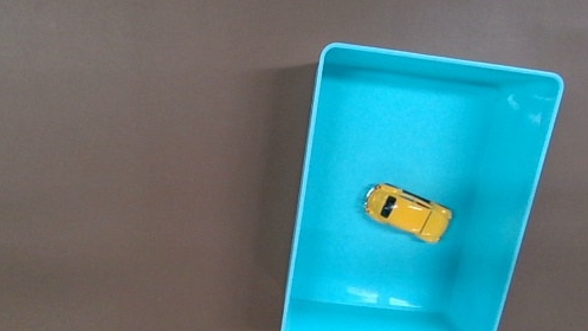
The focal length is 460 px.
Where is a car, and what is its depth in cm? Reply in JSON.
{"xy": [408, 212], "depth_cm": 53.7}
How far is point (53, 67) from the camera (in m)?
0.519
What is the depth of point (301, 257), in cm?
58.7
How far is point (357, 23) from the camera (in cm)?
51.7
